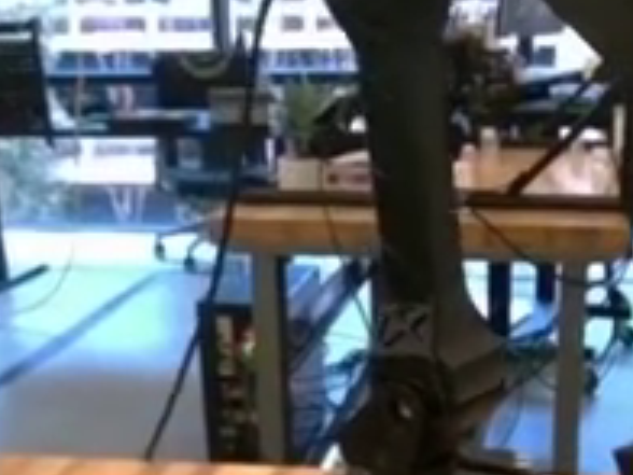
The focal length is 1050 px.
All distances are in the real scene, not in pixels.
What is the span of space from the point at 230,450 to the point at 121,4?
2387mm

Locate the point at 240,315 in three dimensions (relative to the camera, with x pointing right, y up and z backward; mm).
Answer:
(-188, -204, -2709)

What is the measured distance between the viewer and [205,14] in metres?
4.339

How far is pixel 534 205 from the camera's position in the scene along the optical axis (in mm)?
1945

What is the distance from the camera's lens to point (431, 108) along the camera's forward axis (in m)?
0.599

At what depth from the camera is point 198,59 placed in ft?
13.774

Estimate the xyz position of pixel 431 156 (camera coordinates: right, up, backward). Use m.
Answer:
(0.067, 0.045, -0.602)

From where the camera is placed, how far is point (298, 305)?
221.3 centimetres

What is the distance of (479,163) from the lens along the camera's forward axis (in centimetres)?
213.4

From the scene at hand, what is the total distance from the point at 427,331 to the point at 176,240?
3979 mm

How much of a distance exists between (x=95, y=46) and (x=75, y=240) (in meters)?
0.811

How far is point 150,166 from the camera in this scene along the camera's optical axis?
4.452m

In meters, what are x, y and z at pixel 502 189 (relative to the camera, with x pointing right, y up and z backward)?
(0.353, 0.088, -1.975)

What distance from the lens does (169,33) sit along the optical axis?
4.360 meters

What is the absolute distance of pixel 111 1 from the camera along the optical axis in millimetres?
4406
